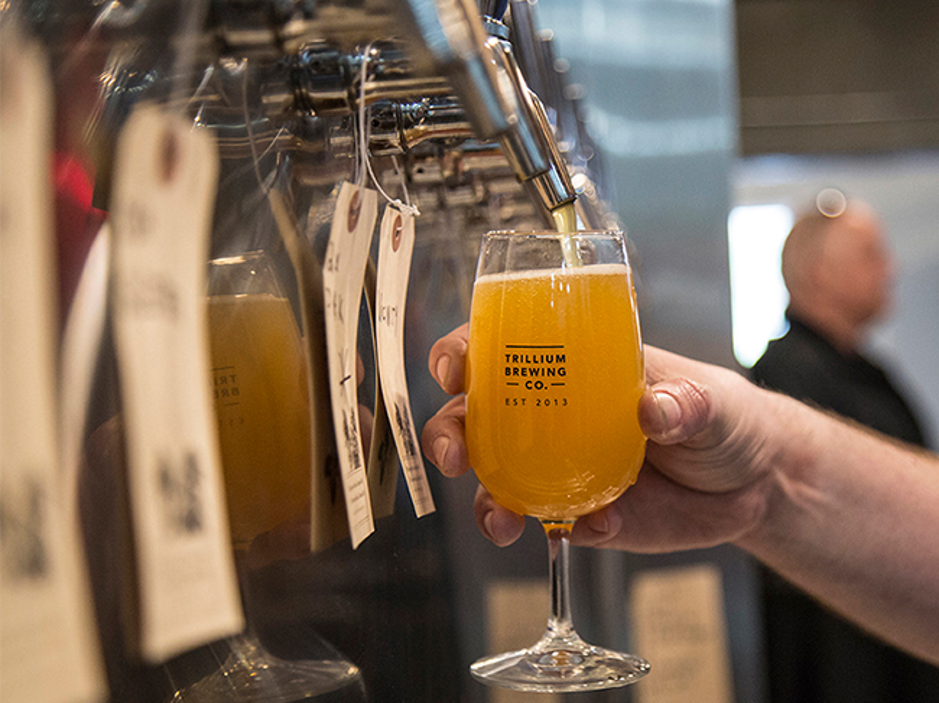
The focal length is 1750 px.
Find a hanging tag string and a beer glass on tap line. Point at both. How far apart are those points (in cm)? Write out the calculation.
Hanging tag string: at (366, 145), depth ≈ 56.7 cm
Beer glass on tap line: at (556, 417), depth ≈ 60.1 cm
Gap across the image ≈ 10.8 cm
Depth gap = 60.1 - 56.7 = 3.4 cm
Distance = √(gap across the image² + depth gap²) = √(10.8² + 3.4²) = 11.3 cm
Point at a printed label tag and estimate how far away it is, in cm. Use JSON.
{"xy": [171, 384], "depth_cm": 41.6}
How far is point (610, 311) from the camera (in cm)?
62.5
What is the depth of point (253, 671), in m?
0.498
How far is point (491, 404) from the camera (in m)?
0.605
